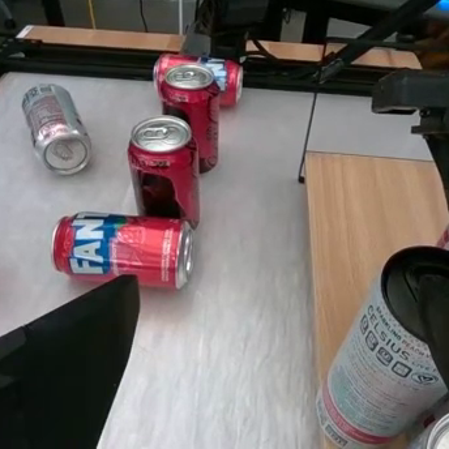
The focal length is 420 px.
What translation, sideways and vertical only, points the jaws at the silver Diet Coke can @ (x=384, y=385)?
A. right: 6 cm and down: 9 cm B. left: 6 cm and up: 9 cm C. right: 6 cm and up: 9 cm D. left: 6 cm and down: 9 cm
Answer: A
